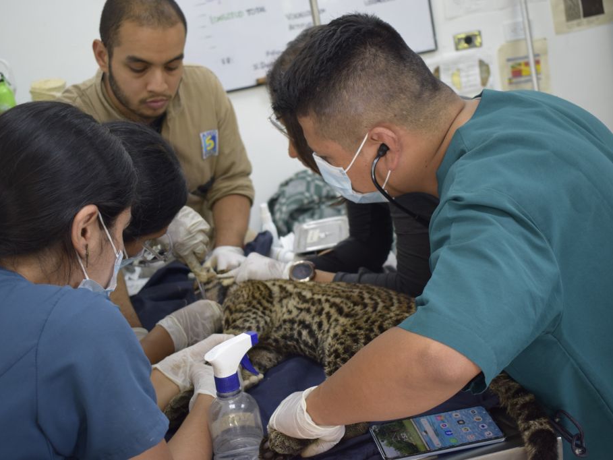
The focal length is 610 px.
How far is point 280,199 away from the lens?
4212 mm

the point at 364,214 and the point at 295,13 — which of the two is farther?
the point at 295,13

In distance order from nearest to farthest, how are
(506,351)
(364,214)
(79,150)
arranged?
(506,351)
(79,150)
(364,214)

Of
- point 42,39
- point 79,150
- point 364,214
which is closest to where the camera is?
point 79,150

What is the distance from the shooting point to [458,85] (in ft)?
14.8

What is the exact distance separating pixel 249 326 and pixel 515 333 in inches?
47.4

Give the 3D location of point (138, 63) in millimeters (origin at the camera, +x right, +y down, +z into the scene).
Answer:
(-685, -679, 2487)

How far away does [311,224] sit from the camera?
3090 mm

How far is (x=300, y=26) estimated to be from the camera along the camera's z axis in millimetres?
4297

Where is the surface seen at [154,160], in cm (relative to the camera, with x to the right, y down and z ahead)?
(-45, -21, 180)

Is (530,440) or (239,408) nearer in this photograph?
(530,440)

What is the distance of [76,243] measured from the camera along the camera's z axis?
1211mm

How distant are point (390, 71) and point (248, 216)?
1.71 m

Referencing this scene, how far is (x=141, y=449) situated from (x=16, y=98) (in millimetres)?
3654

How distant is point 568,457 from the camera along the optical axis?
1305 mm

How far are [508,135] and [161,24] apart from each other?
5.60ft

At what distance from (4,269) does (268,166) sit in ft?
11.3

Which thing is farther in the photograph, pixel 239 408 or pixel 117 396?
pixel 239 408

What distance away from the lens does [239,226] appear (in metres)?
2.94

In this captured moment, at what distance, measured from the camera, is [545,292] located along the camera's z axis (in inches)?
40.5

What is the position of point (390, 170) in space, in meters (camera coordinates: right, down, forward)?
(0.21, -0.15, 1.49)

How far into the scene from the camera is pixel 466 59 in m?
4.47

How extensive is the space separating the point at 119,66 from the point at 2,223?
5.13 ft
